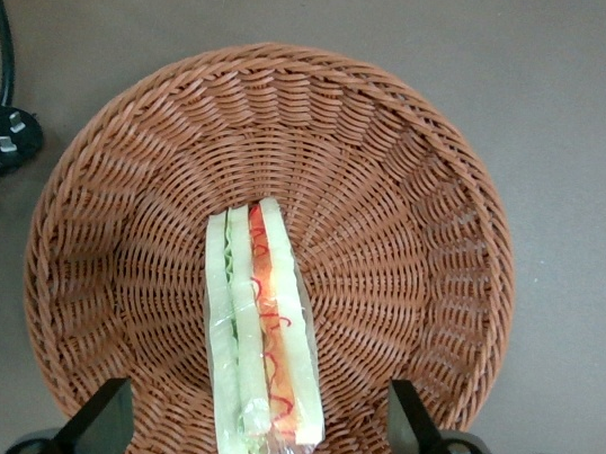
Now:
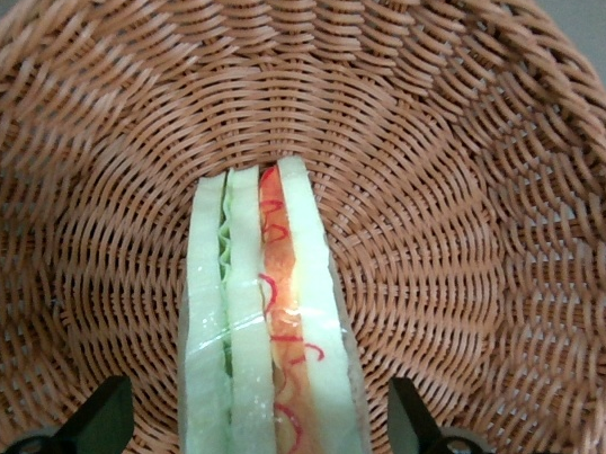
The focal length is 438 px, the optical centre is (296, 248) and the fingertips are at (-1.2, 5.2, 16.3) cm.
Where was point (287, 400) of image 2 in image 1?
[270, 349]
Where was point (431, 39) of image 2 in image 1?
[354, 113]
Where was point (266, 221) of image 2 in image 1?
[254, 242]
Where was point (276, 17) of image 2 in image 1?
[252, 105]
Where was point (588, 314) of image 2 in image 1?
[476, 288]
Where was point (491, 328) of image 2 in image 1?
[422, 303]
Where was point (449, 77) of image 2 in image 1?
[372, 135]
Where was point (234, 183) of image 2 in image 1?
[232, 217]
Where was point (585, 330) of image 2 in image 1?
[475, 299]
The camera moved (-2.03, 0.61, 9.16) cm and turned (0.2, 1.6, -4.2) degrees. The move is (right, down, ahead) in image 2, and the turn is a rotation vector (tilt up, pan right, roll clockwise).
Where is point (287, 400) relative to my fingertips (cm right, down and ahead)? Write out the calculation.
Match in image 1: (270, 349)
Lens distortion: small
Without the rotation = (270, 349) rotated by (-0.2, -1.6, 4.2) degrees = (250, 348)
Disparity in y = 348 - 400 = -52 px
Pixels from centre = 348 - 248 = 100 px
Depth = (focal length · move down - pixels from centre · move ahead) / disparity = (438 · 0.61 - 100 · 9.16) / (-52) = (267.18 - 916) / (-52) = -648.82 / (-52) = 12.5 cm
Right of the camera = (x - centre x) · depth / focal length = (287 - 296) · 12.5 / 438 = -0.3 cm
Down from the camera = (y - centre y) · depth / focal length = (400 - 248) · 12.5 / 438 = 4.3 cm
Offset = (right, down, depth) - fingertips = (-0.3, 4.3, 12.5) - (-1.2, 5.2, 16.3) = (0.9, -0.9, -3.8) cm
Between the fingers? maybe
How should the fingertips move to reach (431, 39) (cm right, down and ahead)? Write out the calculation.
Match in image 1: (354, 113)
Lens distortion: small
Without the rotation = (354, 113) rotated by (-0.2, -1.6, 4.2) degrees = (351, 119)
Disparity in x = 351 - 431 = -80 px
Pixels from centre = 351 - 296 = 55 px
Depth = (focal length · move right - pixels from centre · move ahead) / disparity = (438 · (-2.03) - 55 · 9.16) / (-80) = (-889.14 - 503.8) / (-80) = -1392.94 / (-80) = 17.4 cm
Right of the camera = (x - centre x) · depth / focal length = (431 - 296) · 17.4 / 438 = 5.4 cm
Down from the camera = (y - centre y) · depth / focal length = (39 - 248) · 17.4 / 438 = -8.3 cm
Offset = (right, down, depth) - fingertips = (5.4, -8.3, 17.4) - (-1.2, 5.2, 16.3) = (6.6, -13.5, 1.1) cm
Between the fingers? no
